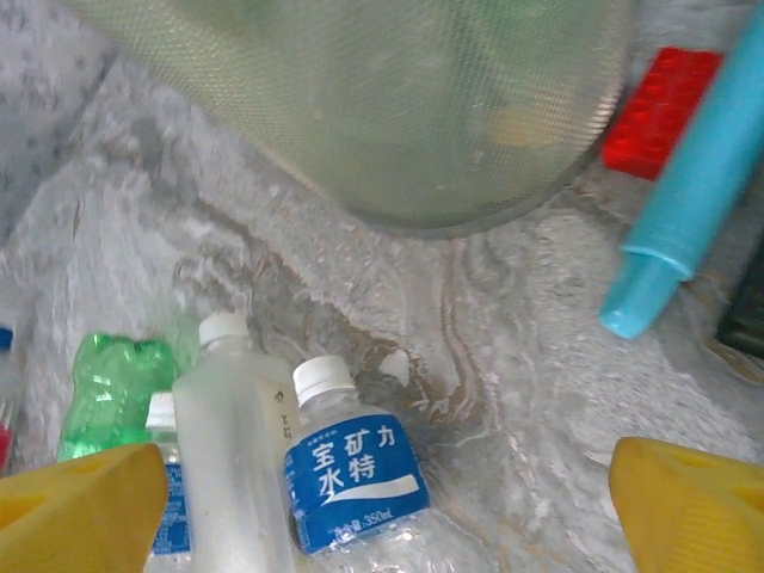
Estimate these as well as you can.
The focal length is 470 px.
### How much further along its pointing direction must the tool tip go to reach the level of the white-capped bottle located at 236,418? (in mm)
Approx. 126 millimeters

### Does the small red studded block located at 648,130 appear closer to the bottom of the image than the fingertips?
No

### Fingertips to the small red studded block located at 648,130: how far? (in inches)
Approx. 9 inches

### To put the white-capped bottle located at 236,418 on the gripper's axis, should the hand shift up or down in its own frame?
Down

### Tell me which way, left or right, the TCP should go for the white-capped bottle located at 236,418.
Left

